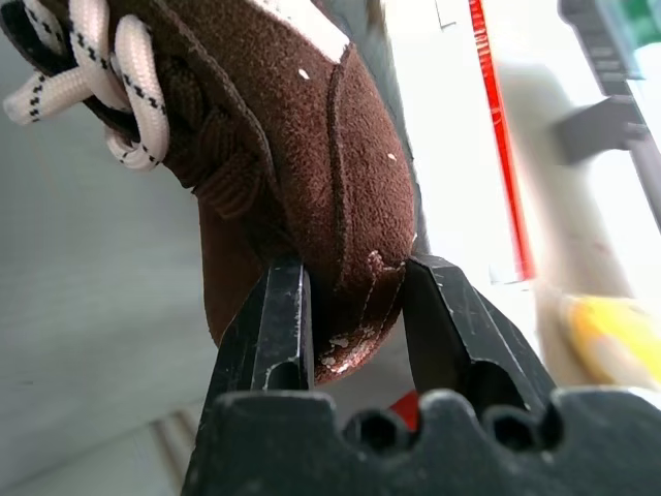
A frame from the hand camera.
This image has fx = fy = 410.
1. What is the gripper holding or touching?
The gripper is holding a brown suede shoe between its jaws.
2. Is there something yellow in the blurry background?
Yes, on the right side.
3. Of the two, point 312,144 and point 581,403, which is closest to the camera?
point 581,403
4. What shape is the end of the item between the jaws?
It is rounded and narrows toward its end.
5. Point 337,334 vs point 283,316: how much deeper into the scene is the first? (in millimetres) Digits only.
25
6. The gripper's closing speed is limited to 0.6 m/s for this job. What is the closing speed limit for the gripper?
0.6 m/s
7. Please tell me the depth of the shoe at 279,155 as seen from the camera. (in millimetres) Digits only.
81
